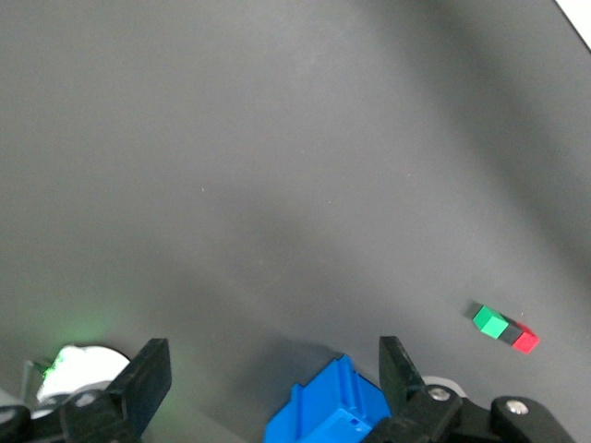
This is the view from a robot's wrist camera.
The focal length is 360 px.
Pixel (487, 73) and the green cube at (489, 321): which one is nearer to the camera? pixel (487, 73)
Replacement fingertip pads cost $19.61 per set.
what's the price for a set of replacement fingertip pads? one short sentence A set costs $19.61.
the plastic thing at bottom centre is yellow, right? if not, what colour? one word Blue
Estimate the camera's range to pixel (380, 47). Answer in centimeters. 52.0
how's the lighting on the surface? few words dim, with soft shadows
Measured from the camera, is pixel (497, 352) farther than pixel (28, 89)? Yes
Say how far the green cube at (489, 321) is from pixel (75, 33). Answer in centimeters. 81.1
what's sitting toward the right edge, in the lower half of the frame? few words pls green, black and red blocks in a row
